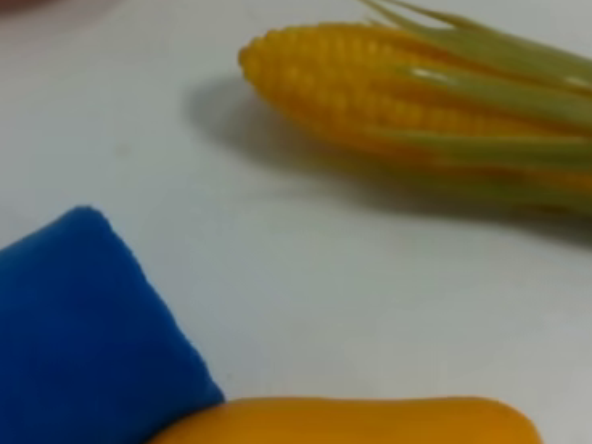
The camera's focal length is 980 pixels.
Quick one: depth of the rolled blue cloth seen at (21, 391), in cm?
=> About 23.1 cm.
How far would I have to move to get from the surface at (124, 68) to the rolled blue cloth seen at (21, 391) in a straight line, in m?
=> I get 0.126 m.
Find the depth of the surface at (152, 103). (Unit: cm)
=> Estimated at 31.6 cm.
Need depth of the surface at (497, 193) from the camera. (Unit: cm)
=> It's about 30.3 cm away.
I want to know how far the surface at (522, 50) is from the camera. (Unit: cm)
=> Looks like 29.4 cm.
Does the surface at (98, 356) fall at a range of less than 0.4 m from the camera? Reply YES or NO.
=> YES
